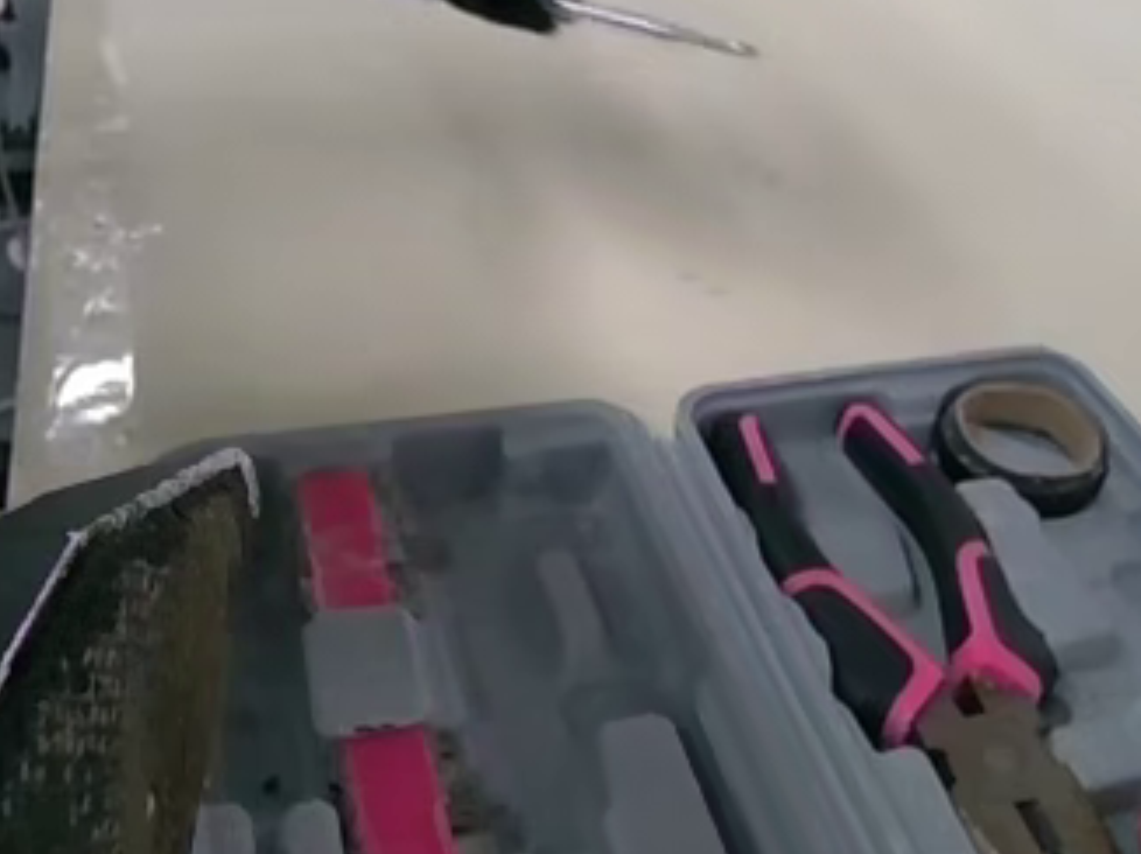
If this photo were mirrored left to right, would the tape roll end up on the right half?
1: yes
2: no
2
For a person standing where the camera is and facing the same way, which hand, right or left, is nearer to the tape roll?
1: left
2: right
2
